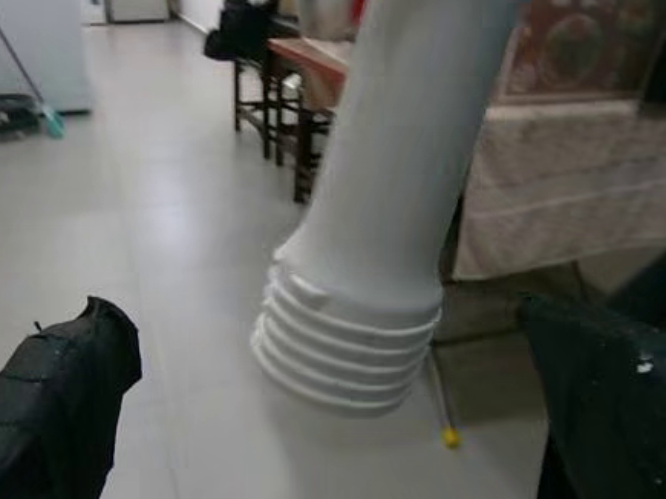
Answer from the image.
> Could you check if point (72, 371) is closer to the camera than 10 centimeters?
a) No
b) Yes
b
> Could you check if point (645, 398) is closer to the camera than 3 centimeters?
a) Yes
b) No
b
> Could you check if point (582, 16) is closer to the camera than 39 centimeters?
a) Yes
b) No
b
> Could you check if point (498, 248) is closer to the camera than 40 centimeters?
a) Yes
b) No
b
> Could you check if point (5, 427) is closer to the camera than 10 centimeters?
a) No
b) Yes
b
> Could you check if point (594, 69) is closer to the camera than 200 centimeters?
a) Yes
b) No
a
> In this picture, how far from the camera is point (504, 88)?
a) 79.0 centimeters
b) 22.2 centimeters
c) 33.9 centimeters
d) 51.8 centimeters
a
